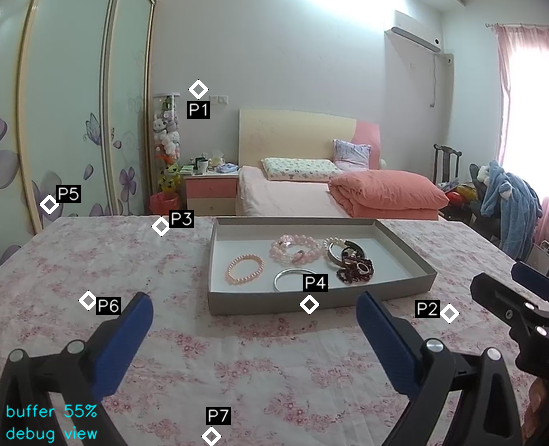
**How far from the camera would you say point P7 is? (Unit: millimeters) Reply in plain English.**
134 millimetres, roughly.

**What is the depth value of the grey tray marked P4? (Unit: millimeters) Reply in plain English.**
Maybe 275 millimetres.

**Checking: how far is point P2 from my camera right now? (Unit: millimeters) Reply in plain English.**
Roughly 274 millimetres from the viewpoint.

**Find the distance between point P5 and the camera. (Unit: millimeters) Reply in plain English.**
Around 738 millimetres.

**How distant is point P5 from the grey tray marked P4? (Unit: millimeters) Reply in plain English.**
Somewhere around 1124 millimetres.

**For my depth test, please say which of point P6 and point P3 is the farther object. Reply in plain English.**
Point P3 is the farther one.

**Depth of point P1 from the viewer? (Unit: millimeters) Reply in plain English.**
The camera is 1966 millimetres from point P1.

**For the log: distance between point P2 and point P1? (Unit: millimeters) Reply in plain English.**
Roughly 2361 millimetres.

